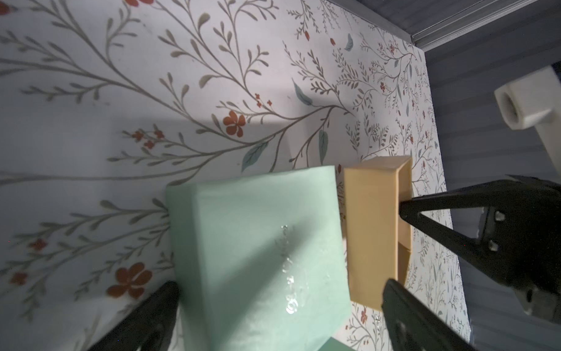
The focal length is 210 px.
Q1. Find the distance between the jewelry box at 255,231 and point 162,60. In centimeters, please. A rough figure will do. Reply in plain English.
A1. The jewelry box at 255,231 and point 162,60 sit about 9 cm from each other.

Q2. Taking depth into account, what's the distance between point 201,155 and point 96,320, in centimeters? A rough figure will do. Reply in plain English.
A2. The distance from point 201,155 to point 96,320 is 8 cm.

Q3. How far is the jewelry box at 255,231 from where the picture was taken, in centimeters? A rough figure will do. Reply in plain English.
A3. In camera coordinates, the jewelry box at 255,231 has a depth of 9 cm.

